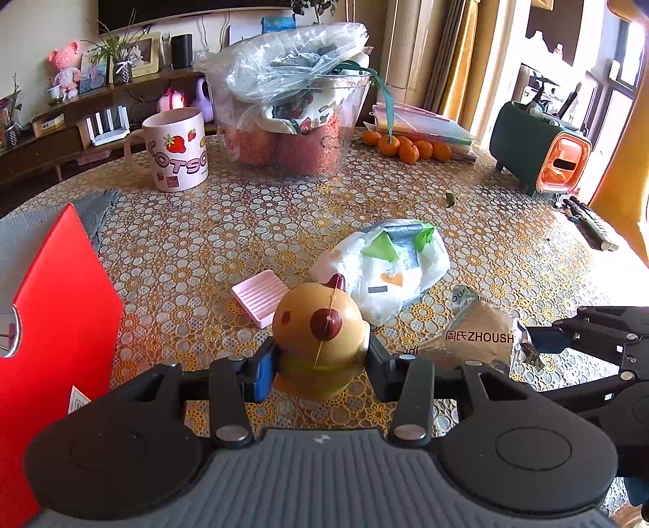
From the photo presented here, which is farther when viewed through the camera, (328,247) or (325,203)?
(325,203)

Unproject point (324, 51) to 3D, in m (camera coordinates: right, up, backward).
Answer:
(0.004, 0.284, -0.320)

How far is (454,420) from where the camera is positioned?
0.583 ft

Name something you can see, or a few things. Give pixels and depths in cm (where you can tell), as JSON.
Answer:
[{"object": "red box", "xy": [49, 325]}, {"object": "pink strawberry mug", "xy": [175, 150], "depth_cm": 31.2}]

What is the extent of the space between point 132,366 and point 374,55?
6.219 feet

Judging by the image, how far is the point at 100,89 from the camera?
1131mm

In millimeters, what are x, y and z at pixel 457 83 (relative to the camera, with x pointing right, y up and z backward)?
(720, 988, -1266)

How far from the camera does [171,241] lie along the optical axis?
0.933ft

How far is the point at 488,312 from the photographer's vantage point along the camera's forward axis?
172 millimetres

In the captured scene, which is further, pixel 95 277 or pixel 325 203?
pixel 325 203

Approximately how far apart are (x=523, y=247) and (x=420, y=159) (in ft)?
0.784

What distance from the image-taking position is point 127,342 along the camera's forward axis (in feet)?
0.652

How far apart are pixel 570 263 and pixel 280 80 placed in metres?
0.452

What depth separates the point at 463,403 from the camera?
0.076 meters

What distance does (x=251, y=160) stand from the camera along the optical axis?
38.1 cm

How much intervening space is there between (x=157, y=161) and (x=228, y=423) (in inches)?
13.96

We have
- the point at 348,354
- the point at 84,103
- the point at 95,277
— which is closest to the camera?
the point at 348,354

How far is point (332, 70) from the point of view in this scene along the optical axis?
33.0 cm
